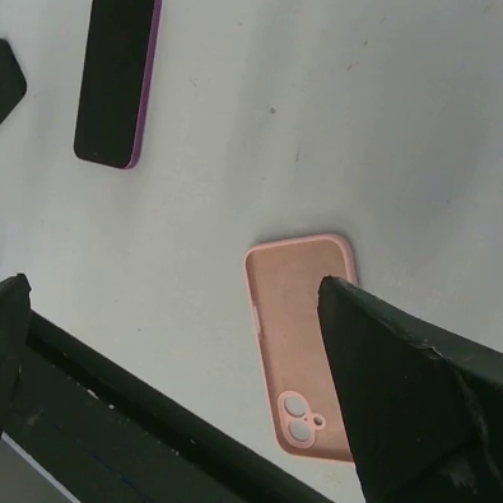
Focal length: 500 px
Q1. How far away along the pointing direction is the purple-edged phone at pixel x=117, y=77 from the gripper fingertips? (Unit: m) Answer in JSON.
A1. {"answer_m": 0.277}

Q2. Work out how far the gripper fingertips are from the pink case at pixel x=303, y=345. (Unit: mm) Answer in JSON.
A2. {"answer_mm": 221}

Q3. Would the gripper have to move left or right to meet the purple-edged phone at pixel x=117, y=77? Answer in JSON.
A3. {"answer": "left"}

